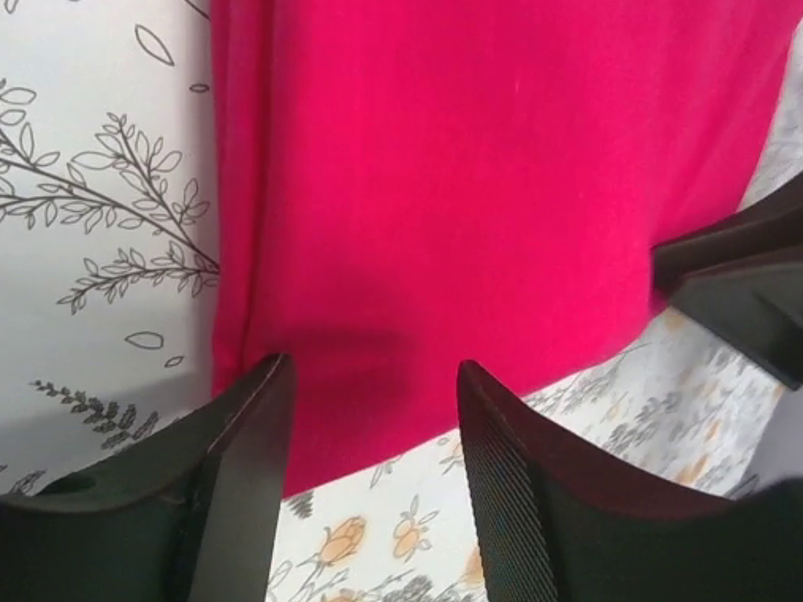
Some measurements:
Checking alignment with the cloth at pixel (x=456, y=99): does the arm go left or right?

right

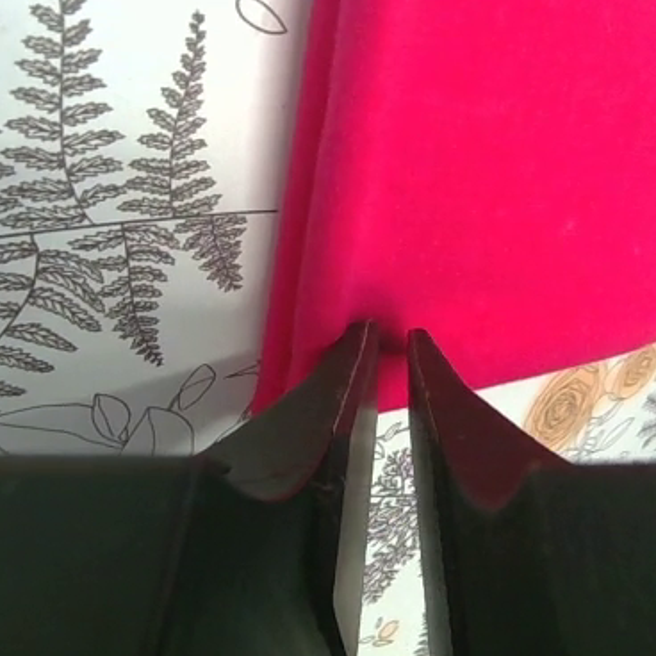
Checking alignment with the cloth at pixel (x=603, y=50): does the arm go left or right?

right

